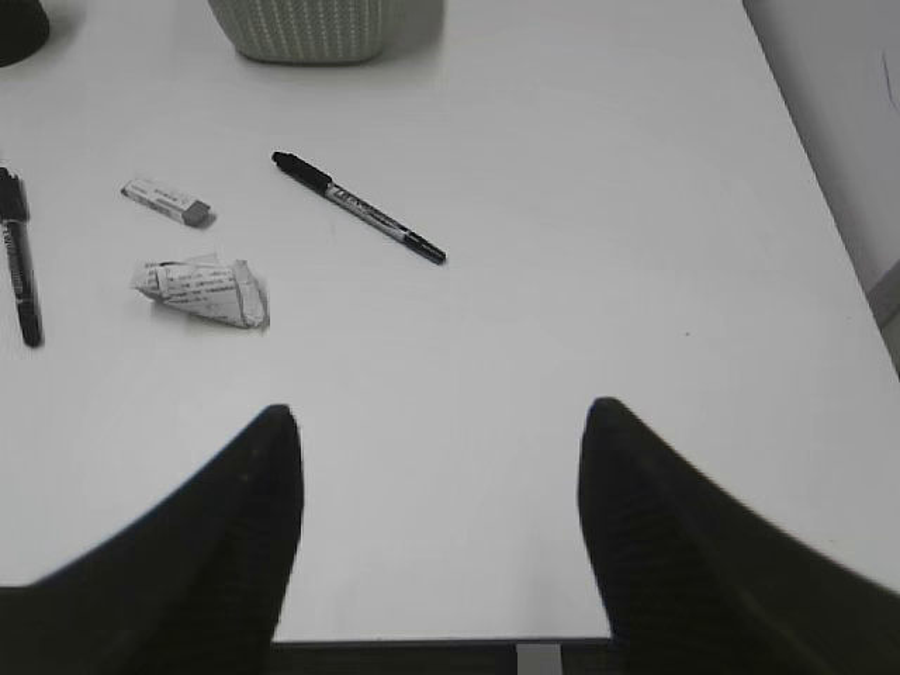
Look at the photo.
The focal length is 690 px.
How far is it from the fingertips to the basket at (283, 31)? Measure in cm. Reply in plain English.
Measured from the fingertips, the basket at (283, 31) is 43.9 centimeters away.

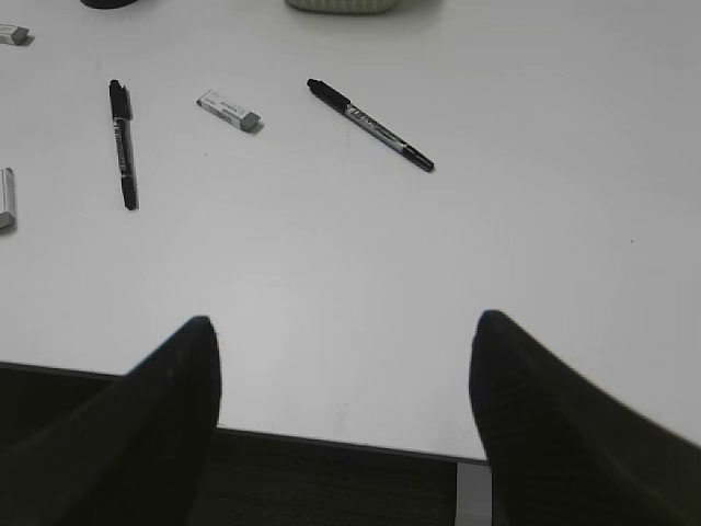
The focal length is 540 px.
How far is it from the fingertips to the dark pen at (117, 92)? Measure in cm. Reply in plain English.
Measured from the fingertips, the dark pen at (117, 92) is 42.8 centimeters away.

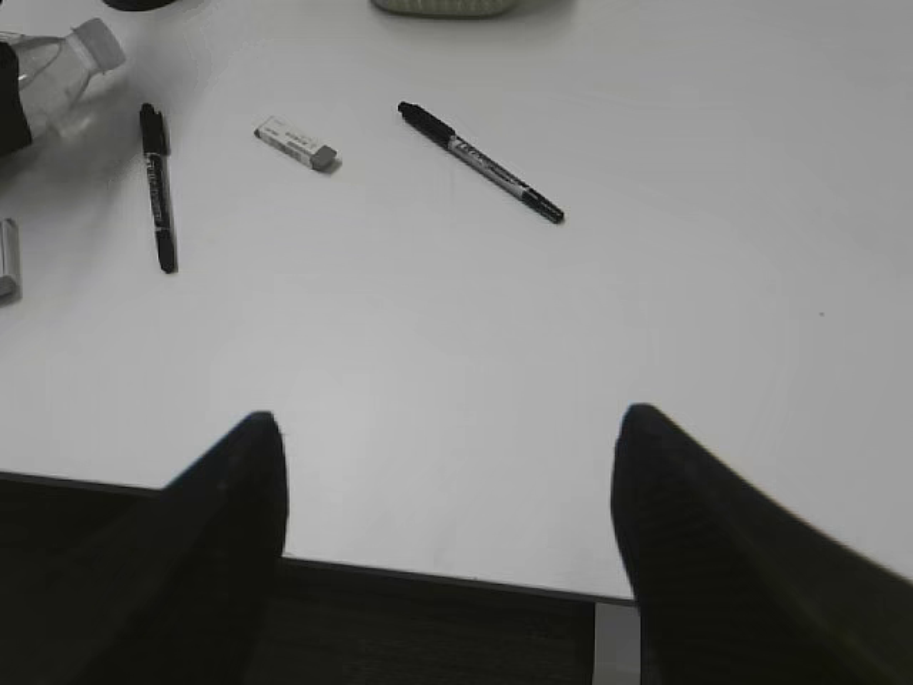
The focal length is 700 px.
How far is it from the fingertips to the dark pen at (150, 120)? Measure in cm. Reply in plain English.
Measured from the fingertips, the dark pen at (150, 120) is 42.8 centimeters away.

